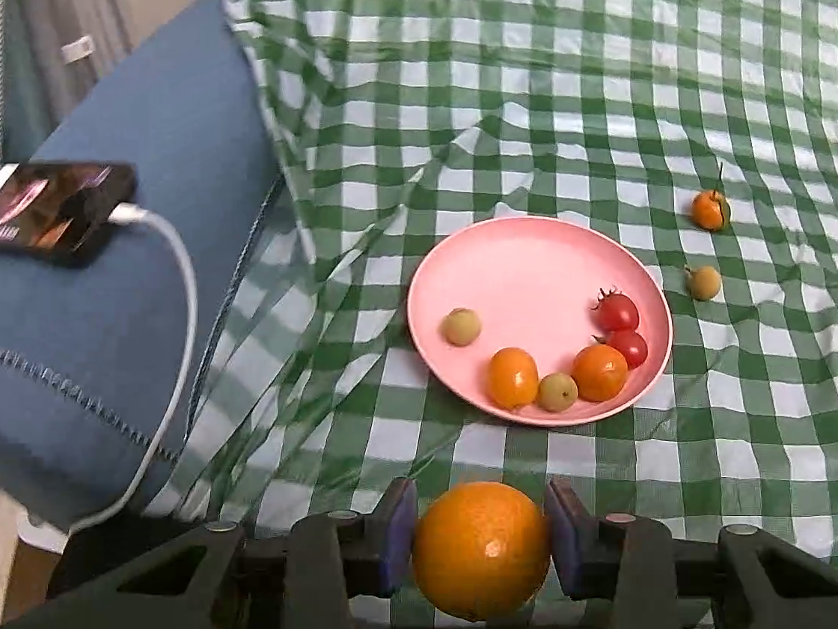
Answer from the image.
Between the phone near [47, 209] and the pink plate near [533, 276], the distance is 35.9 cm.
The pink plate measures 19.5 cm across.
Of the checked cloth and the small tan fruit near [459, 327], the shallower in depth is the small tan fruit.
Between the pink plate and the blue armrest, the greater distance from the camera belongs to the pink plate.
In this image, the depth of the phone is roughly 24.3 cm.
